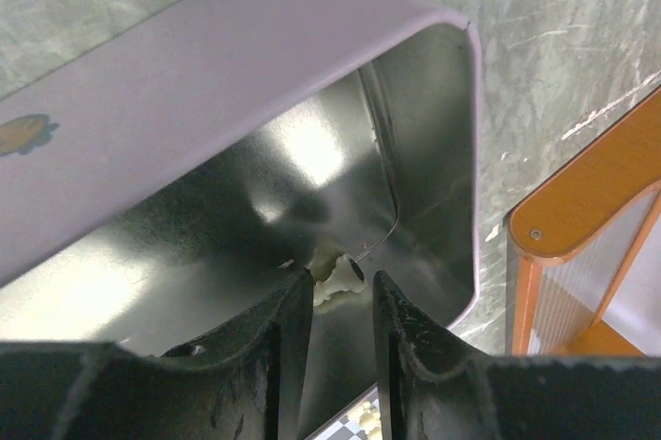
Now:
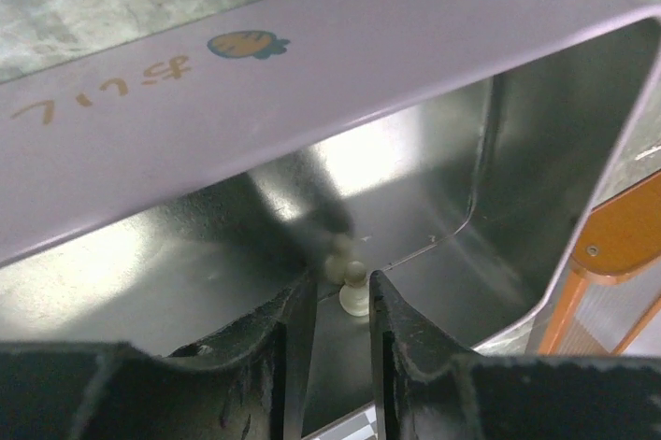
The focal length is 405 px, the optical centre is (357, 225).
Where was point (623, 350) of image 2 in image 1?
[606, 307]
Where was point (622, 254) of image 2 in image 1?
[563, 233]
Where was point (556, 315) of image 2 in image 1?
[519, 297]
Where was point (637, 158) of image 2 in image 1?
[563, 138]
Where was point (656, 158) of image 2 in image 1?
[584, 133]
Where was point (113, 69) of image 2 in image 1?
out of view
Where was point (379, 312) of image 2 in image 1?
on the gripper
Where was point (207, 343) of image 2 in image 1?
on the gripper
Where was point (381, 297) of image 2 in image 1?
on the gripper
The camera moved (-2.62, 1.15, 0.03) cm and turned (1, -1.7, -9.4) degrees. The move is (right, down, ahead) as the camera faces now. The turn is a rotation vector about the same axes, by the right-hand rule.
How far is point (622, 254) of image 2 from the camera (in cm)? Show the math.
In image 1: (563, 233)
Lens distortion: small
Without the rotation = (563, 233) rotated by (-1, 1.7, 9.4) degrees = (574, 275)
Shift in x = 574 - 622 = -48 px
Pixels from centre = 574 - 357 = 217 px
Depth = (focal length * move right - pixels from centre * move ahead) / shift = (405 * (-2.62) - 217 * 0.03) / (-48) = (-1061.1 - 6.51) / (-48) = -1067.61 / (-48) = 22.2 cm
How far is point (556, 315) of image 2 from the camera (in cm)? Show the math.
In image 1: (519, 297)
Lens distortion: small
Without the rotation = (519, 297) rotated by (-1, 1.7, 9.4) degrees = (519, 332)
Shift in x = 519 - 556 = -37 px
Pixels from centre = 519 - 357 = 162 px
Depth = (focal length * move right - pixels from centre * move ahead) / shift = (405 * (-2.62) - 162 * 0.03) / (-37) = (-1061.1 - 4.86) / (-37) = -1065.96 / (-37) = 28.8 cm
